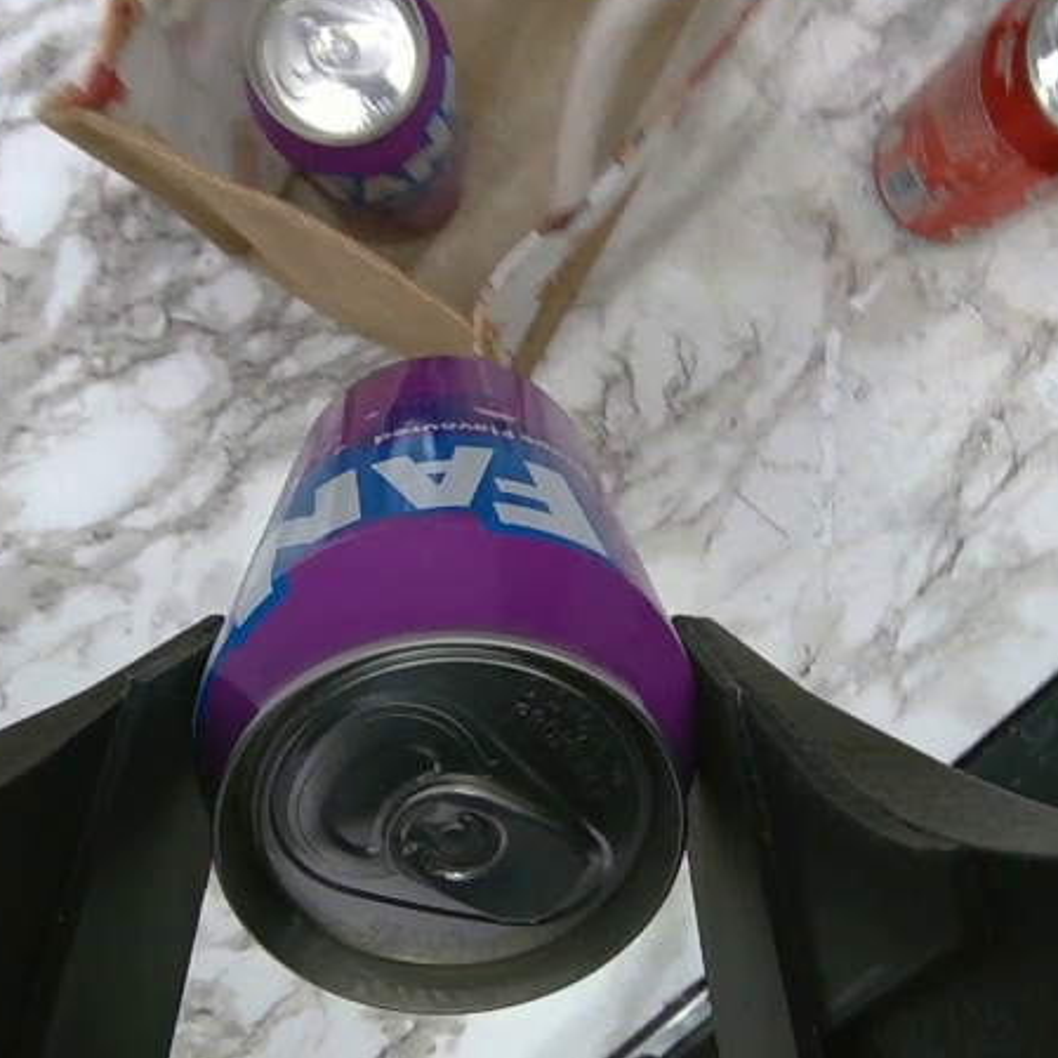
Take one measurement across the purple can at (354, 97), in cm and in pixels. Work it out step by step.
True size ~ 6.2 cm
Edges: (252, 110), (453, 86)
Size in pixels = sqrt((453 - 252)**2 + (110 - 86)**2) = 202 px
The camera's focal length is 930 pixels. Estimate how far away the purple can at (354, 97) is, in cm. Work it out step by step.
Depth = focal length * true size / size in pixels = 930 * 6.2 / 202 = 28.5 cm
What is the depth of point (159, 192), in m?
0.276
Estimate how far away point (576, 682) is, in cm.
10.2
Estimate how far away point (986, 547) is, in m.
0.391
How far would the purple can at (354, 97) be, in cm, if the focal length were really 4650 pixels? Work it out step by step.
Depth = focal length * true size / size in pixels = 4650 * 6.2 / 202 = 142.7 cm
